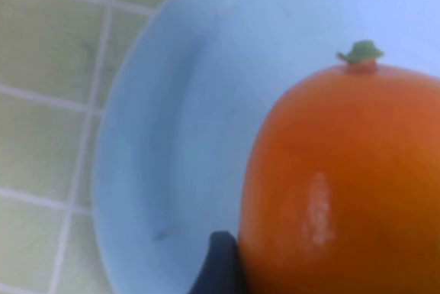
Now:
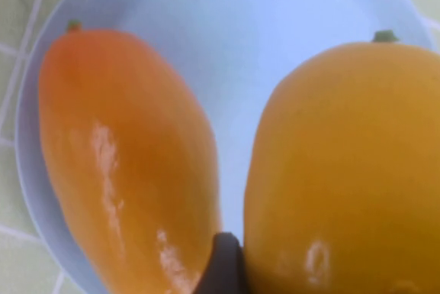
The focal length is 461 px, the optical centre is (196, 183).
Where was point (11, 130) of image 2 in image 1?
[87, 196]
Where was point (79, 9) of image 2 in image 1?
[153, 49]
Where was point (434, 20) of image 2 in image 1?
out of view
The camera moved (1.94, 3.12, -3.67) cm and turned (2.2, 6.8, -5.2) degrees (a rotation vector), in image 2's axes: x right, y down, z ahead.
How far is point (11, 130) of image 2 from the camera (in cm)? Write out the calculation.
Match in image 1: (87, 196)
Lens distortion: small
Corrected for the turn = (87, 196) rotated by (-2.2, -6.8, 5.2) degrees = (26, 202)
Shift in y = 202 - 130 = 72 px
Pixels from centre = 202 - 183 = 19 px
Depth = (focal length * move down - pixels from centre * move ahead) / shift = (461 * 3.12 - 19 * (-3.67)) / 72 = (1438.32 - (-69.73)) / 72 = 1508.05 / 72 = 20.9 cm
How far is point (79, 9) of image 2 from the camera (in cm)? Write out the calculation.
Match in image 1: (153, 49)
Lens distortion: small
Corrected for the turn = (153, 49) rotated by (-2.2, -6.8, 5.2) degrees = (109, 60)
Shift in y = 60 - 9 = 51 px
Pixels from centre = 60 - 183 = -123 px
Depth = (focal length * move down - pixels from centre * move ahead) / shift = (461 * 3.12 - (-123) * (-3.67)) / 51 = (1438.32 - 451.41) / 51 = 986.91 / 51 = 19.4 cm
